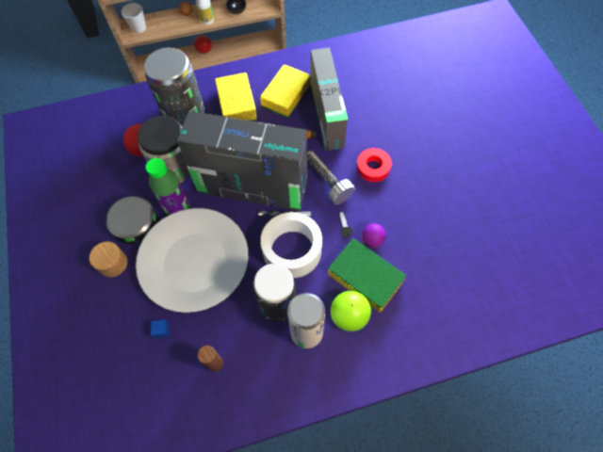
Operator: Tell which is farther away: the cylinder at (108, 259) or the sponge at (285, 90).
Robot: The sponge
Operator: the plate at (191, 260) further than 40 cm from cam
Reply YES or NO.
Robot: YES
Operator: What distance is the box at (246, 159) from the camera at?
Robot: 77.4 cm
Operator: For the log: distance between the plate at (191, 260) and the box at (246, 159)?
Robot: 21.4 cm
Operator: Please tell me the depth of the spot at pixel (24, 157) as seen from the camera.
Robot: 96.0 cm
Operator: What is the distance between the camera and the spot at pixel (224, 90)?
Robot: 97.9 cm
Operator: Which one is deeper in the image, the spot at pixel (518, 393) or the spot at pixel (110, 247)?
Robot: The spot at pixel (518, 393)
Operator: For this image, is the spot at pixel (313, 201) less than 200 cm away from the camera? Reply YES or NO.
Robot: YES
